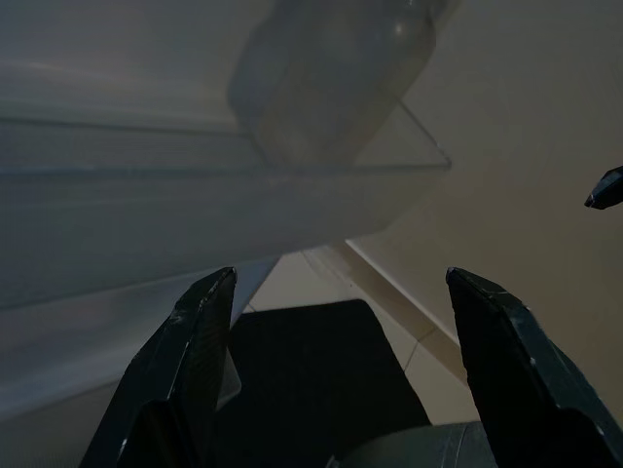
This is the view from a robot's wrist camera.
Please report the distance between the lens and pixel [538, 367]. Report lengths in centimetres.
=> 7.1 cm.
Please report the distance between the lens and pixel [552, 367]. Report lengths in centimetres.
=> 7.1 cm.
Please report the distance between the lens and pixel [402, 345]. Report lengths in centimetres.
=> 103.8 cm.
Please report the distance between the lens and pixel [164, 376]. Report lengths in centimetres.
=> 6.9 cm.
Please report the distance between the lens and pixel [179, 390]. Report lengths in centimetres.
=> 6.8 cm.
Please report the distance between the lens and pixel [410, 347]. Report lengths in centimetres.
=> 104.9 cm.
